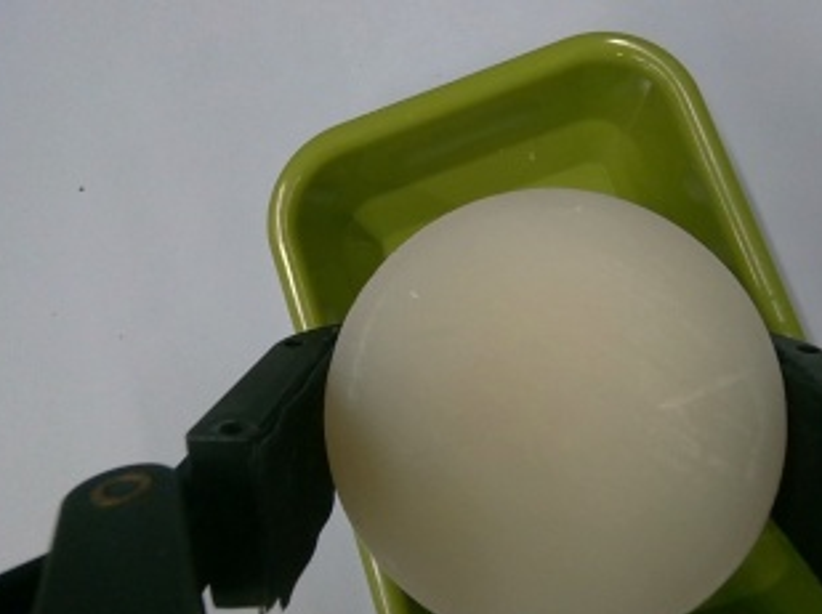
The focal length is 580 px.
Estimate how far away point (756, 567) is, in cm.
11.8
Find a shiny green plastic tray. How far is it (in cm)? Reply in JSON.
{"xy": [581, 115], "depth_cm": 12.8}
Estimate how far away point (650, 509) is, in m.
0.071
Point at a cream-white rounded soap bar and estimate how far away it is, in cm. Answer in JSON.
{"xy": [557, 405], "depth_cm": 7.1}
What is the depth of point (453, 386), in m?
0.073
